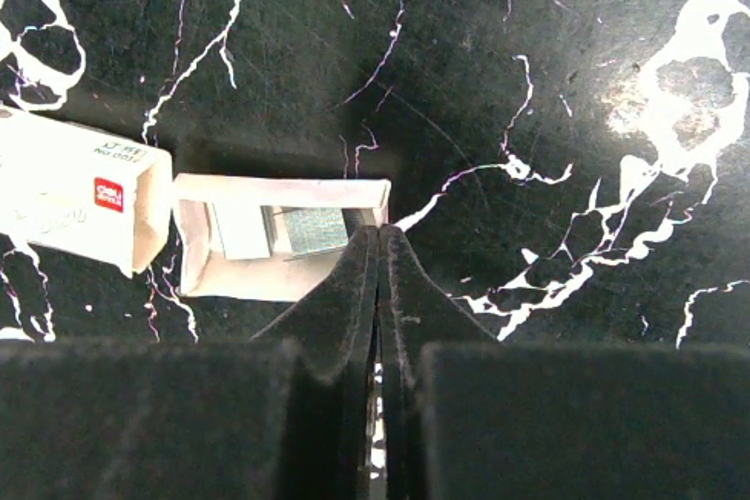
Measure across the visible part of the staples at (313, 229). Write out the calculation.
True size ≈ 1.6 cm
Endpoints: (287, 233), (343, 225)
Size in the image = sqrt((343 - 287)^2 + (233 - 225)^2) = 57 px
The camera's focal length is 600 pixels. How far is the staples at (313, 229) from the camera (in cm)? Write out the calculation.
Distance = focal length * true size / size in the image = 600 * 1.6 / 57 = 16.8 cm
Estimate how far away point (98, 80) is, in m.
0.155
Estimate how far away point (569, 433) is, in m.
0.031
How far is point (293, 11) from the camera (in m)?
0.138
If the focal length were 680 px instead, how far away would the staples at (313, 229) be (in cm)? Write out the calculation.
Distance = focal length * true size / size in the image = 680 * 1.6 / 57 = 19.1 cm
